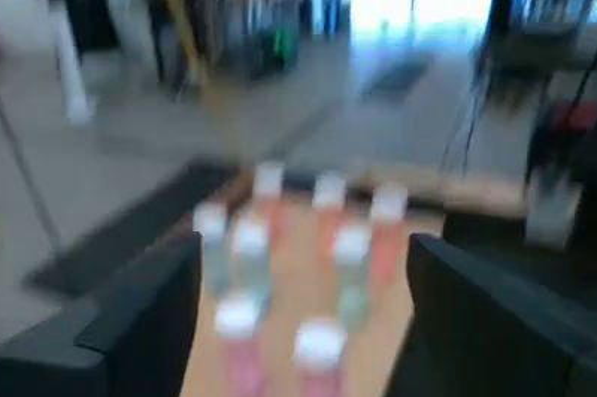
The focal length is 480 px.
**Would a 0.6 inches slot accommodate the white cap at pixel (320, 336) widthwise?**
no

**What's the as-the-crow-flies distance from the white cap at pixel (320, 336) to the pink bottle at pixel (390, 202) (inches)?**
6.3

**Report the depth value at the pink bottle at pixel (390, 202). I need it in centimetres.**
38.7

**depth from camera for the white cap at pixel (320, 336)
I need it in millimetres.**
259

